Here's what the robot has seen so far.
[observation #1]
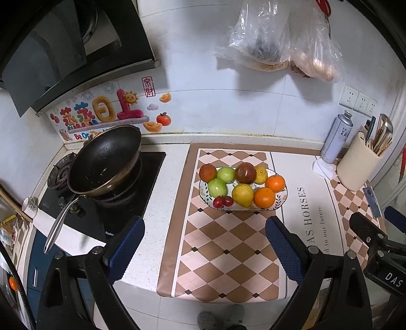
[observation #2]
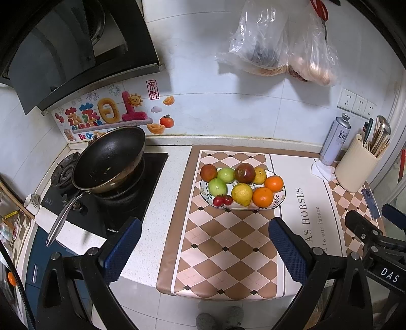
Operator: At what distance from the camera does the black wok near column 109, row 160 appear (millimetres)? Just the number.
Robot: 548
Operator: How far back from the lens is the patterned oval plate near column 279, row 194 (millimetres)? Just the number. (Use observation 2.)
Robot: 456
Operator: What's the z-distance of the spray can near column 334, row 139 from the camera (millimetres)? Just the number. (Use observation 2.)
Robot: 453
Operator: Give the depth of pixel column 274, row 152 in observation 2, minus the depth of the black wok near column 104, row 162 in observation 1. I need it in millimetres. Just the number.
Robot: 95
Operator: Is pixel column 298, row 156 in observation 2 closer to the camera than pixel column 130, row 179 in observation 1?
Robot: Nope.
